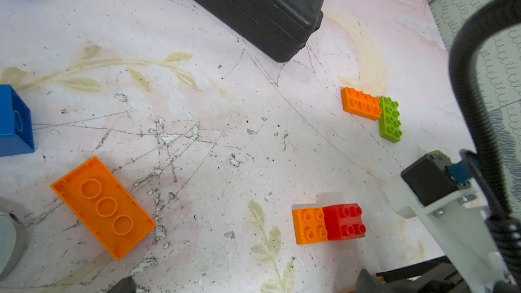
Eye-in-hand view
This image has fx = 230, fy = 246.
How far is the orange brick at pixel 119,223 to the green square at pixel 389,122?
~0.357 meters
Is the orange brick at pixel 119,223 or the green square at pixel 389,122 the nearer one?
the orange brick
